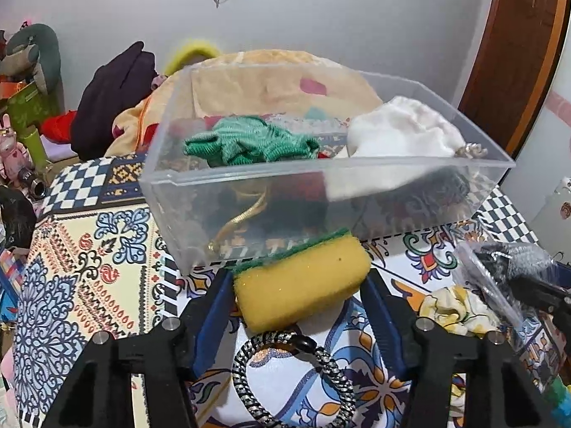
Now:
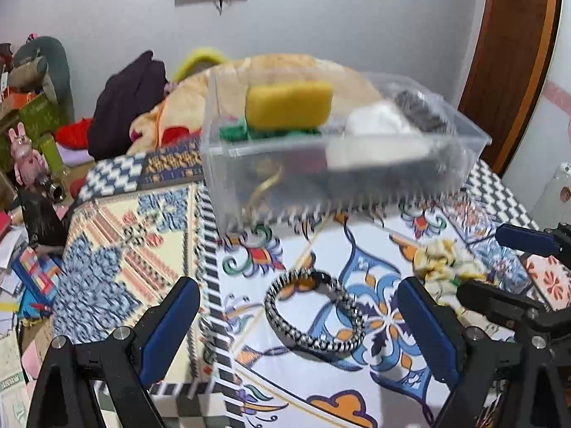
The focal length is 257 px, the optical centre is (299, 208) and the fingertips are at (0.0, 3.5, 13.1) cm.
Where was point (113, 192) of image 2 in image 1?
[73, 207]
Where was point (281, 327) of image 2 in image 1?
[251, 410]
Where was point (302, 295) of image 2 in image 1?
[280, 360]
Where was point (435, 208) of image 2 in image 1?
[445, 243]
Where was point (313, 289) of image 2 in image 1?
[293, 354]
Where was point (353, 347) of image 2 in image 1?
out of view
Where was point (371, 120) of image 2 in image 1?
[375, 133]
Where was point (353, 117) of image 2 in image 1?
[353, 127]
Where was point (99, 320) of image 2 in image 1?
[54, 363]
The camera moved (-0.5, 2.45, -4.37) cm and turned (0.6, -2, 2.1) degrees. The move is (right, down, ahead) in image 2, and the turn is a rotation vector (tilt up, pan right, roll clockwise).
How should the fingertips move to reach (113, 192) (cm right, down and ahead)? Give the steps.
Same point in image 1: (73, 207)
Lens distortion: too large to triangulate
Estimated depth ≈ 21.2 cm
Right of the camera ≈ -19.0 cm
Down from the camera ≈ -1.7 cm
From the fingertips = (right, down, depth) − fingertips = (-19.0, -1.7, 21.2) − (0.0, 3.5, 13.1) = (-19.0, -5.2, 8.1) cm
If I closed now, would that point be between the fingertips? no
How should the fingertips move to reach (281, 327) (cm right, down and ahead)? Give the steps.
Same point in image 1: (251, 410)
Lens distortion: too large to triangulate
Estimated depth ≈ 12.8 cm
Right of the camera ≈ -0.9 cm
Down from the camera ≈ 6.4 cm
From the fingertips = (right, down, depth) − fingertips = (-0.9, 6.4, 12.8) − (0.0, 3.5, 13.1) = (-0.9, 2.9, -0.3) cm
If I closed now, would that point be between the fingertips? no
